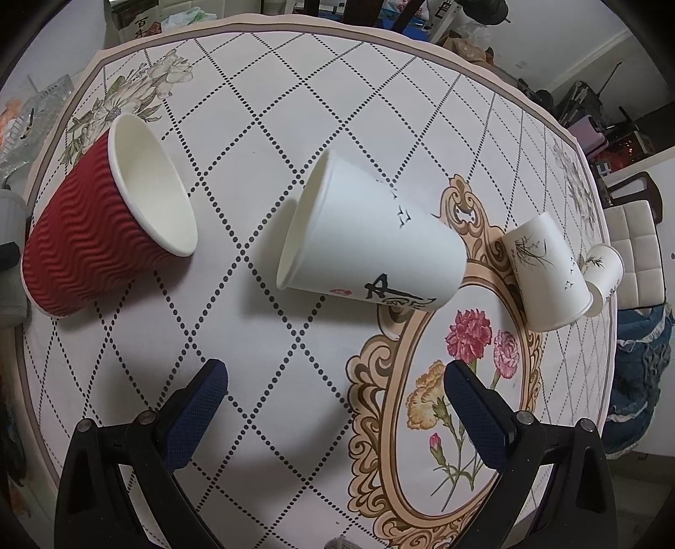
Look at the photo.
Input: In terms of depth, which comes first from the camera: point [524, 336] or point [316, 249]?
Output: Point [316, 249]
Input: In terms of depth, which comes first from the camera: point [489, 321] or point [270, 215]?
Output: Point [270, 215]
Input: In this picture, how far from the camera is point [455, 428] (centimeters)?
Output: ~17.5 cm
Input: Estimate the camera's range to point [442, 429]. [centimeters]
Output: ~17.2 cm
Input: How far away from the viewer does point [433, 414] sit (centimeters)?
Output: ~17.2 cm
